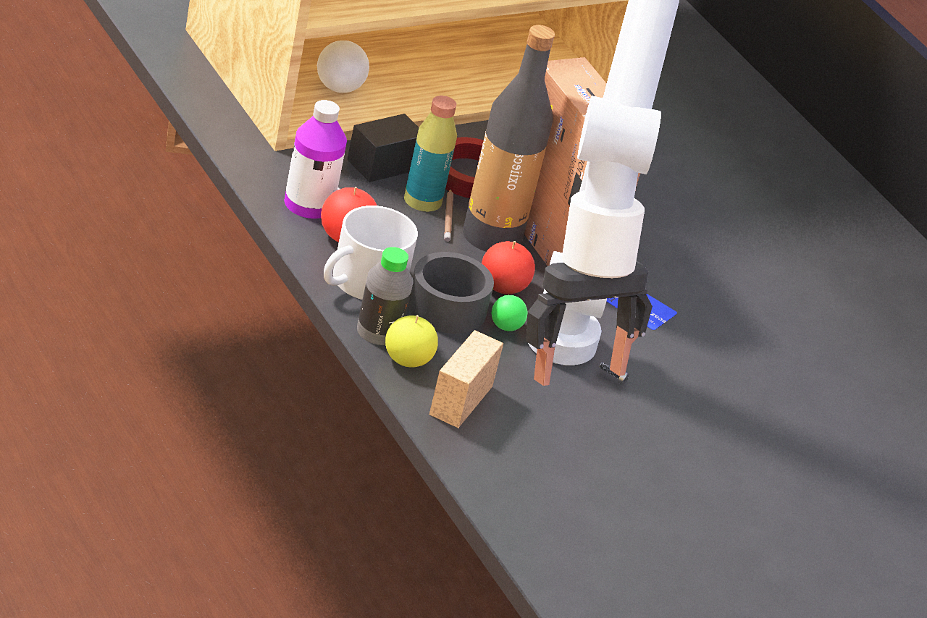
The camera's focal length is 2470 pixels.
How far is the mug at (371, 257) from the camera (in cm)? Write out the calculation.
True size ≈ 11.7 cm
Endpoints: (356, 296), (391, 209)
Size in the image = √((391 − 356)² + (296 − 209)²) = 94 px
Depth = focal length × true size ÷ size in the image = 2470 × 11.7 ÷ 94 = 307.4 cm
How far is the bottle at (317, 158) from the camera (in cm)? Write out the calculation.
True size ≈ 6.1 cm
Endpoints: (292, 154), (342, 163)
Size in the image = √((342 − 292)² + (163 − 154)²) = 51 px
Depth = focal length × true size ÷ size in the image = 2470 × 6.1 ÷ 51 = 295.4 cm
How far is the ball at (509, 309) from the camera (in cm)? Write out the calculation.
True size ≈ 4.2 cm
Endpoints: (509, 295), (509, 331)
Size in the image = 331 − 295 = 36 px
Depth = focal length × true size ÷ size in the image = 2470 × 4.2 ÷ 36 = 288.2 cm
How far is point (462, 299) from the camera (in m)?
2.886
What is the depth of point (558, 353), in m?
2.887
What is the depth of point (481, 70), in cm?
335.3
